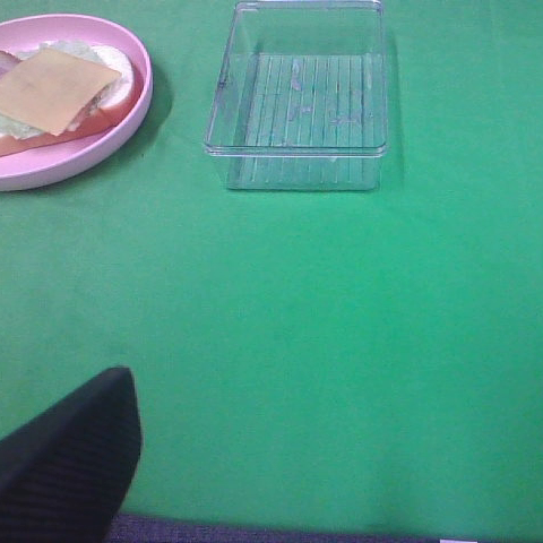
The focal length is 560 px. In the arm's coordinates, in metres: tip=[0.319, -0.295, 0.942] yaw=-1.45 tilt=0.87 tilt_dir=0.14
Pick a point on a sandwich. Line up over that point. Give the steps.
Sandwich: pixel (79, 110)
Spot straight below the gripper: (335, 500)
Gap right in the image: about -0.204 m
Gap up in the image: about 0.291 m
Image right, in the arm's axes = (cos(yaw), sin(yaw)) = (cos(-1.45), sin(-1.45)) = (0.121, -0.993)
Image up, in the arm's axes = (-sin(yaw), cos(yaw)) = (0.993, 0.121)
Move = gap right * image right + gap up * image up = -0.204 * (0.121, -0.993) + 0.291 * (0.993, 0.121) = (0.264, 0.238) m
New position = tip + move = (0.319, -0.295) + (0.264, 0.238) = (0.583, -0.057) m
Length of the move = sqrt(0.264^2 + 0.238^2) = 0.355 m
Already lined up (within 0.02 m)? 0.355 >= 0.02, so no
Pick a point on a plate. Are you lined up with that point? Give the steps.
Plate: pixel (32, 169)
Spot straight below the gripper: (335, 500)
Gap right in the image: about -0.239 m
Gap up in the image: about 0.245 m
Image right, in the arm's axes = (cos(yaw), sin(yaw)) = (cos(-1.45), sin(-1.45)) = (0.121, -0.993)
Image up, in the arm's axes = (-sin(yaw), cos(yaw)) = (0.993, 0.121)
Move = gap right * image right + gap up * image up = -0.239 * (0.121, -0.993) + 0.245 * (0.993, 0.121) = (0.214, 0.267) m
New position = tip + move = (0.319, -0.295) + (0.214, 0.267) = (0.533, -0.028) m
Length of the move = sqrt(0.214^2 + 0.267^2) = 0.342 m
Lined up (within 0.02 m)? 0.342 >= 0.02, so no
